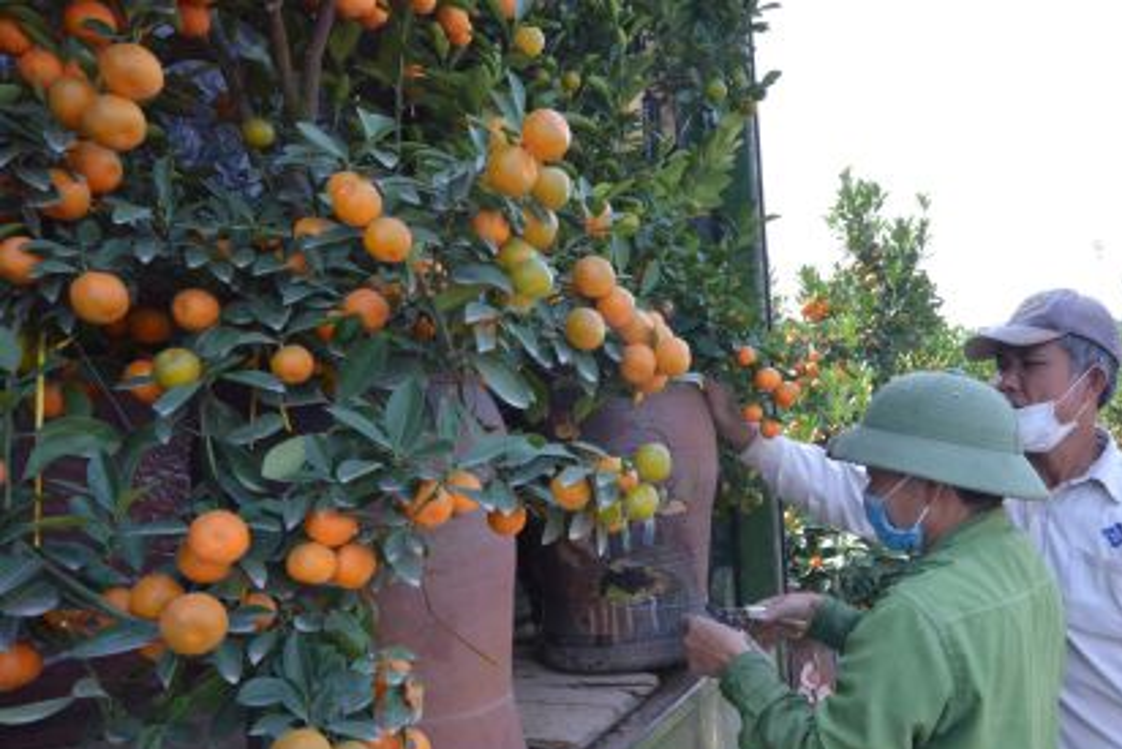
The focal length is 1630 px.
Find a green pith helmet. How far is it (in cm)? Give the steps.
Pixel: (943, 437)
Edges: (864, 418), (1041, 480)
Size in pixels = sqrt((1041 - 864)**2 + (480 - 418)**2) = 188 px
Physical size ~ 25.4 cm
Distance = focal length * physical size / size in pixels = 1630 * 25.4 / 188 = 220.2 cm
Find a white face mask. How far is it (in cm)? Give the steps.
Pixel: (1047, 423)
Edges: (1022, 448), (1090, 369)
Size in pixels = sqrt((1090 - 1022)**2 + (448 - 369)**2) = 104 px
Physical size ~ 17.0 cm
Distance = focal length * physical size / size in pixels = 1630 * 17.0 / 104 = 266.4 cm
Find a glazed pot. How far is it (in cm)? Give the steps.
Pixel: (644, 567)
Edges: (592, 671), (690, 385)
Size in pixels = sqrt((690 - 592)**2 + (671 - 385)**2) = 302 px
Physical size ~ 48.0 cm
Distance = focal length * physical size / size in pixels = 1630 * 48.0 / 302 = 259.1 cm
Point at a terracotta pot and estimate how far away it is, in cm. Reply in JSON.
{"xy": [458, 671], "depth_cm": 194.3}
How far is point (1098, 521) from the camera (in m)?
2.66
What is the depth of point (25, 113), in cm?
167.3
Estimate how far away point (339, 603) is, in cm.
172.2
